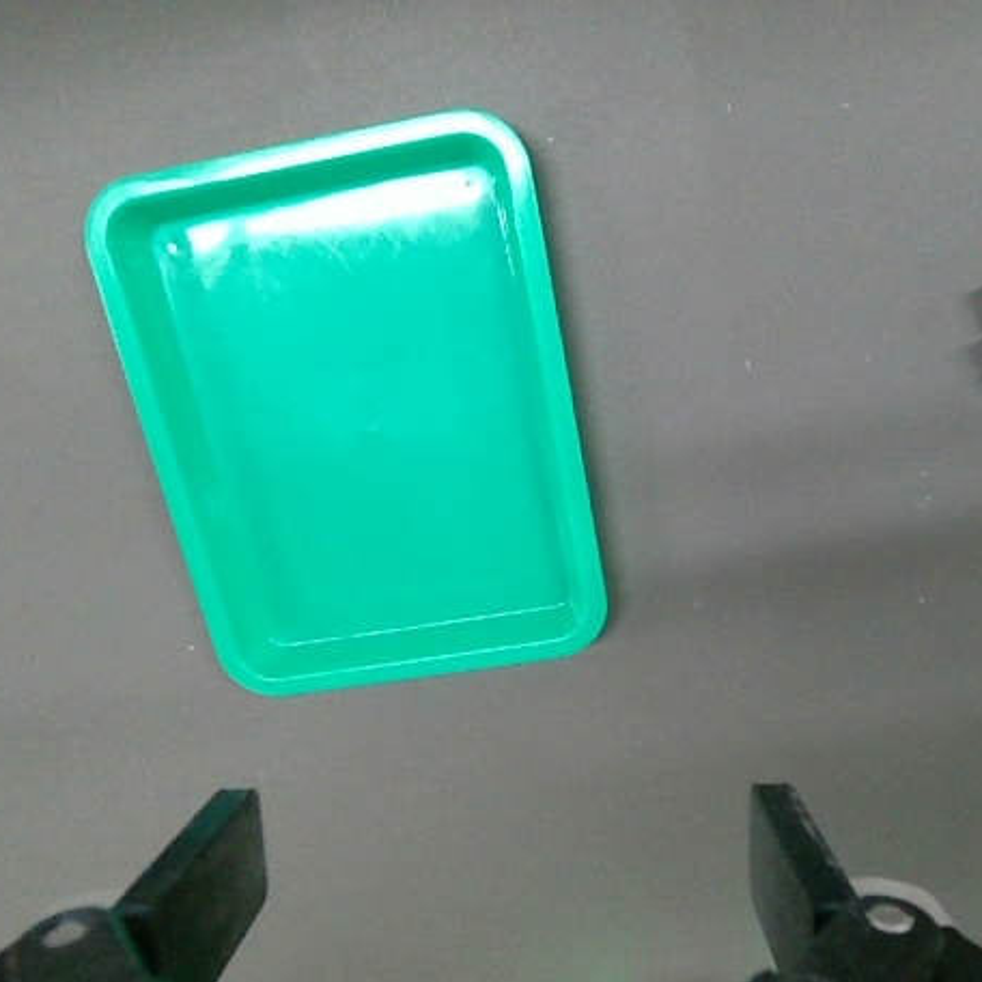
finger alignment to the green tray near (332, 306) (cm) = 13 left / 17 up
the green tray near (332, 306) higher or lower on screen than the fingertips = higher
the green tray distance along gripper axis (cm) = 37
